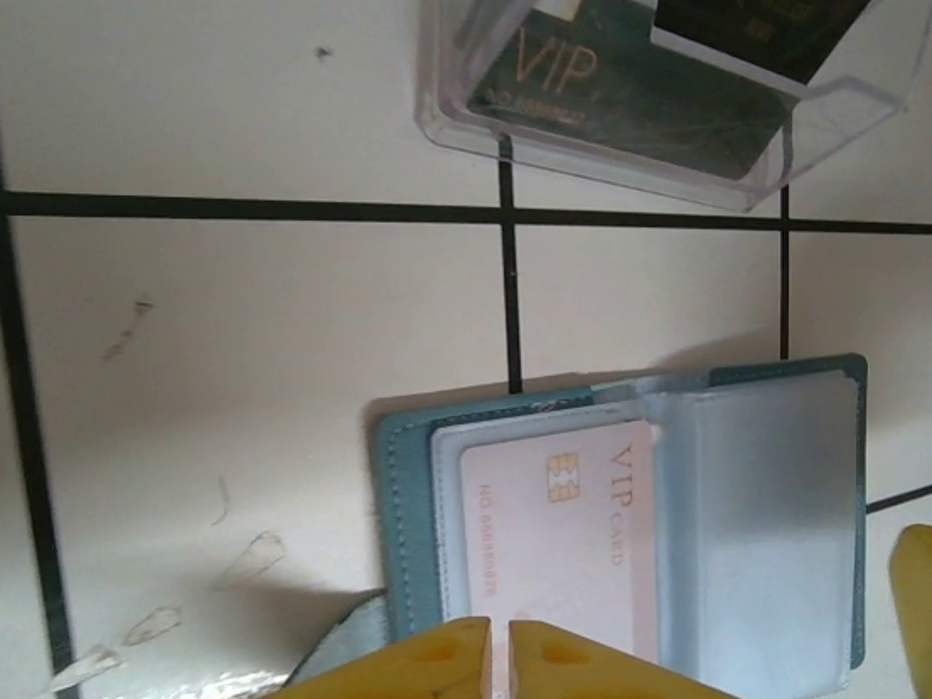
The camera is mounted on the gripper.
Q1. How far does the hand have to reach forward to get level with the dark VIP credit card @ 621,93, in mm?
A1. 96

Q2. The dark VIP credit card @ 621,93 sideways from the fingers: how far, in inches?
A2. 1.1 to the right

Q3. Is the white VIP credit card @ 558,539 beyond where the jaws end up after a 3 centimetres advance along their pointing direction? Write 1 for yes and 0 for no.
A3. 1

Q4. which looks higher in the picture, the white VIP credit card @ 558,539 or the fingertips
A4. the white VIP credit card @ 558,539

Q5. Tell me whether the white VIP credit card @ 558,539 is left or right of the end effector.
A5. right

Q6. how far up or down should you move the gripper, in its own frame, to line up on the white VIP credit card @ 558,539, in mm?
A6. 30 down

